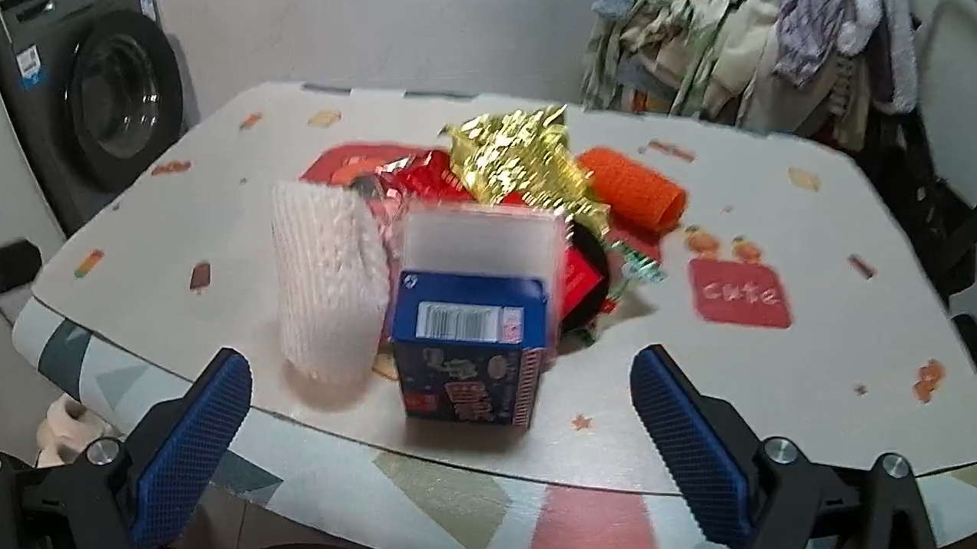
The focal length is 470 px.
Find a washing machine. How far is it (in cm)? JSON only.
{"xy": [81, 54], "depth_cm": 79.8}
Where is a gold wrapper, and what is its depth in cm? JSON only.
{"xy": [520, 150], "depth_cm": 37.2}
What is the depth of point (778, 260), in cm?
36.5
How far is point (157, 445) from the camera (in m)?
0.069
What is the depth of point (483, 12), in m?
1.195
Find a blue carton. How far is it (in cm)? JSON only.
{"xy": [470, 338], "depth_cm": 22.8}
